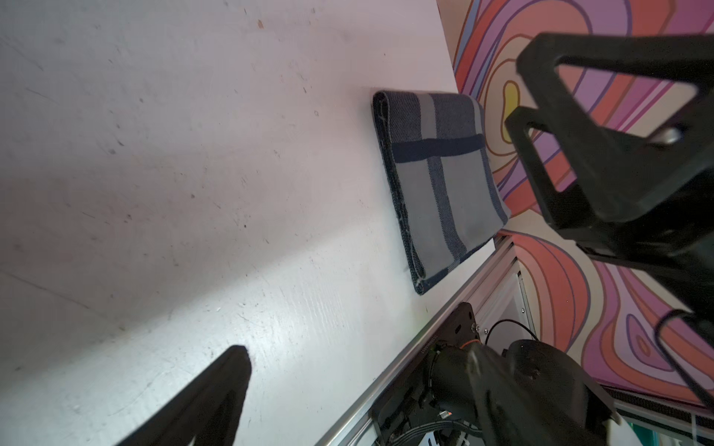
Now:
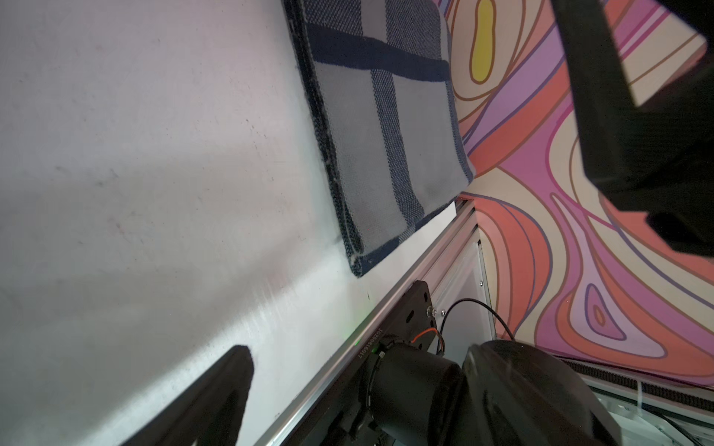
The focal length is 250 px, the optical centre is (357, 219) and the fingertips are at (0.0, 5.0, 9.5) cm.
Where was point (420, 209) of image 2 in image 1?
[463, 247]
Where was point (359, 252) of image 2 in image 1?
[422, 277]
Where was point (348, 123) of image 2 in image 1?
[414, 195]
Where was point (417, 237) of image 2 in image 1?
[461, 268]
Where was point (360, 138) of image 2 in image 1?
[421, 203]
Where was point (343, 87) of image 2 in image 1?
[411, 174]
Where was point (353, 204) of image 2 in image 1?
[418, 246]
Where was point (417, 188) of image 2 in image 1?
[461, 232]
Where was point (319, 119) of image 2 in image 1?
[396, 193]
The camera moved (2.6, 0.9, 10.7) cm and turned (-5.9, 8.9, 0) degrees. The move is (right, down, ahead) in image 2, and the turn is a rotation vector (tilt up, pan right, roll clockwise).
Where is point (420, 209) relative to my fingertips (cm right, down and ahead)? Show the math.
Match in image 1: (463, 247)
Lens distortion: small, but non-square pixels can throw off triangulation
Depth by eye: about 22.9 cm
Right of the camera = (x - centre x) * depth / focal length = (420 - 357) * 22.9 / 250 = 5.8 cm
Down from the camera = (y - centre y) * depth / focal length = (209 - 219) * 22.9 / 250 = -0.9 cm
From the fingertips = (right, down, depth) - fingertips = (5.8, -0.9, 22.9) - (0.0, 5.0, 9.5) = (5.8, -5.9, 13.4) cm
Between the fingers? no
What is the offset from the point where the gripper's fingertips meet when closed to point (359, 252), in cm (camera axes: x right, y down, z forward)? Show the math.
Match in image 1: (422, 277)
Lens distortion: small
With the camera's turn undone = (422, 277) rotated by (5.9, -8.9, 0) degrees = (381, 249)
Disparity in x = 381 - 359 = 22 px
Pixels from centre = 381 - 357 = 24 px
Depth = (focal length * move right - pixels from centre * move ahead) / disparity = (250 * 2.6 - 24 * 10.7) / 22 = (650 - 256.8) / 22 = 393.2 / 22 = 17.9 cm
Right of the camera: about 0.2 cm
Down from the camera: about 2.2 cm
From the fingertips = (right, down, depth) - fingertips = (0.2, 2.2, 17.9) - (0.0, 5.0, 9.5) = (0.2, -2.8, 8.4) cm
Between the fingers? no
